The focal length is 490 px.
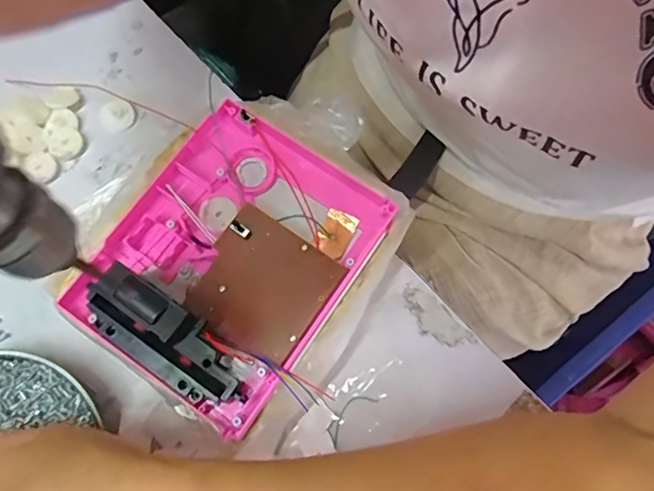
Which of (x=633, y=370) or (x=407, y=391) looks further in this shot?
(x=633, y=370)

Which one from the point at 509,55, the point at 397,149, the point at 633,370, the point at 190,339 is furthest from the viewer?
the point at 633,370

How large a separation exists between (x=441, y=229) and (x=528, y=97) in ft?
0.614

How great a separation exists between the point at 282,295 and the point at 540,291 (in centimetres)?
23.2

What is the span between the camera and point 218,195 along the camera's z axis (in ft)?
1.031

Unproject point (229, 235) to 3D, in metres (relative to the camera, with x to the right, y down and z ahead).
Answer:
(-0.059, -0.006, 0.296)

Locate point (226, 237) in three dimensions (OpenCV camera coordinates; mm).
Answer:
(-61, -5, 296)

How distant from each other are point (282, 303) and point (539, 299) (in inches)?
9.12

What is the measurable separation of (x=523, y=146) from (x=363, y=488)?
18.6 cm

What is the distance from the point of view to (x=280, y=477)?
192 mm

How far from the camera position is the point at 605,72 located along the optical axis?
0.203m

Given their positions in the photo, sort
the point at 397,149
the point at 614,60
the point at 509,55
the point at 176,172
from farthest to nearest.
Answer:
the point at 397,149 > the point at 176,172 > the point at 509,55 > the point at 614,60

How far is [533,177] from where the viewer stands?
11.59 inches

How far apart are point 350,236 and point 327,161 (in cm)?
5.5

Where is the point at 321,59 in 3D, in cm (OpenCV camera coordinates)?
(-0.6, -18.0, 47.7)

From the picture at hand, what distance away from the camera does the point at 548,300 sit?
1.345ft

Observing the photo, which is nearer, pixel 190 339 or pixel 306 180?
pixel 190 339

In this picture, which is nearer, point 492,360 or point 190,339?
point 190,339

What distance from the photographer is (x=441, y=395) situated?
314 millimetres

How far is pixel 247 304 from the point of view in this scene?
0.945 feet

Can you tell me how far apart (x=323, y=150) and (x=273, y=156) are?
1.32 inches

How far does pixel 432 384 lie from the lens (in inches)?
12.43

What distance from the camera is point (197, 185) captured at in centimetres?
31.0
